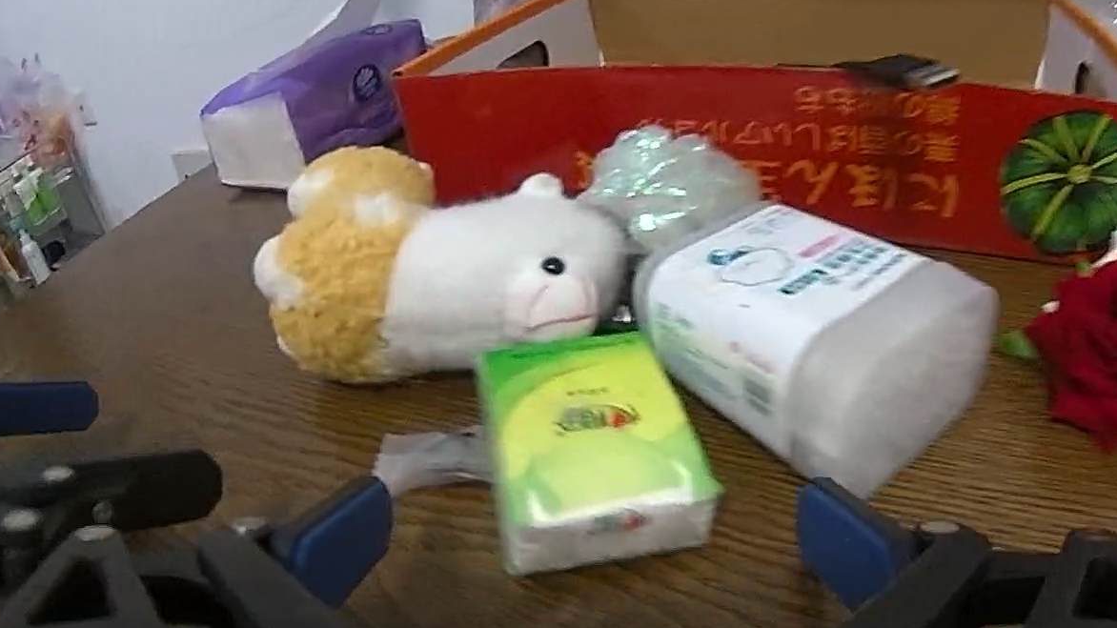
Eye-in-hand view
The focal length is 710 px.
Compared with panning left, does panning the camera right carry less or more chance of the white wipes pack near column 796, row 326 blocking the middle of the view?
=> more
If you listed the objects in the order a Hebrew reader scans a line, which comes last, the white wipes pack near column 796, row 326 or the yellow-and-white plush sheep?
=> the yellow-and-white plush sheep
